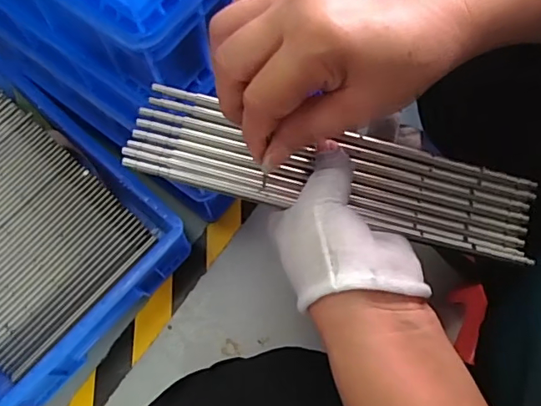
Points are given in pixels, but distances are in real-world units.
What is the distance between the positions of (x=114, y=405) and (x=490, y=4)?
0.607 m

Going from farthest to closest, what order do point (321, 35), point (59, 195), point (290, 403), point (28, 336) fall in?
point (59, 195) > point (28, 336) > point (290, 403) > point (321, 35)

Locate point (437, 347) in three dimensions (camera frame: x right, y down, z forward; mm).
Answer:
(85, 73, 261)

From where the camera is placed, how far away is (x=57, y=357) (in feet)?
1.854

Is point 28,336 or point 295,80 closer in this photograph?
point 295,80

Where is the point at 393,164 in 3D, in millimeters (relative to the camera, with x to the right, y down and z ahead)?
(78, -24, 326)

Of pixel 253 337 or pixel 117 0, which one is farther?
pixel 253 337

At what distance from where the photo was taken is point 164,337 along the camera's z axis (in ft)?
2.229

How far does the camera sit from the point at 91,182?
71.7 centimetres

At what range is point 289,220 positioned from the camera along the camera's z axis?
28.8 centimetres

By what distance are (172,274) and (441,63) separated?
52.7 centimetres

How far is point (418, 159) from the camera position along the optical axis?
327 millimetres

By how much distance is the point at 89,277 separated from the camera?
26.90 inches

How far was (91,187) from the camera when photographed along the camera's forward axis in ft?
2.349

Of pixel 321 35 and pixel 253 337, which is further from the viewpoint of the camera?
pixel 253 337

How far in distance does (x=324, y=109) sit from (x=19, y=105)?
2.136ft

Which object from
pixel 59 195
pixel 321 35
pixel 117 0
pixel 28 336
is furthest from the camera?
pixel 59 195

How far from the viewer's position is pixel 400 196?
0.321m

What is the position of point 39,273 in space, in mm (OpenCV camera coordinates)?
(-314, 96, 679)

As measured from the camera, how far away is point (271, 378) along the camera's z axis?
1.010 ft

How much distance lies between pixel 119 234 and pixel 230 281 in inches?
6.67

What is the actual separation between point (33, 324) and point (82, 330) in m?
0.114

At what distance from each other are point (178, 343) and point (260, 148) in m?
0.475
